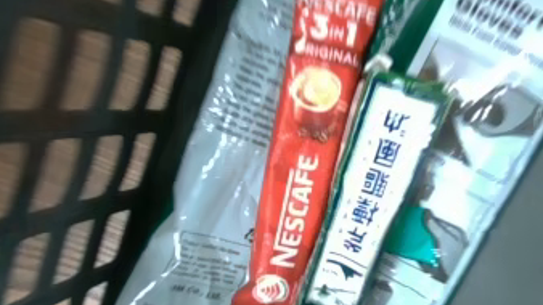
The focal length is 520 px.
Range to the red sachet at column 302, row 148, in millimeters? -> 204 mm
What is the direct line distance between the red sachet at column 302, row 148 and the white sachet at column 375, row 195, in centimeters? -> 3.6 cm
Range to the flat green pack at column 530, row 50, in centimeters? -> 18.7 cm
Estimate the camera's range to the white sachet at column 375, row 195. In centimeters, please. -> 18.4 cm
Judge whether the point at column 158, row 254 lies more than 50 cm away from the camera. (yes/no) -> no
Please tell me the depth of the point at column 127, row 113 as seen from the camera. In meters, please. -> 0.202 m
